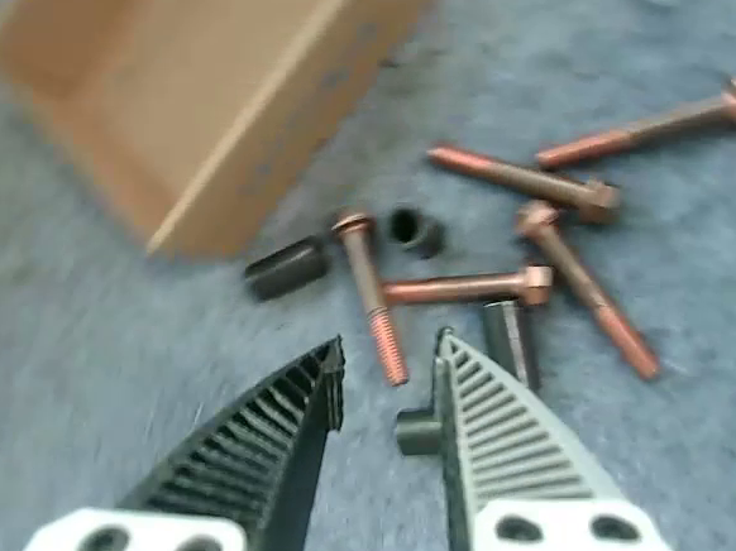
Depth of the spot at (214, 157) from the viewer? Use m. 0.217
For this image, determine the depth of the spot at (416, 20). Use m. 0.244
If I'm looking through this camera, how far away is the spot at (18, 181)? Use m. 0.335
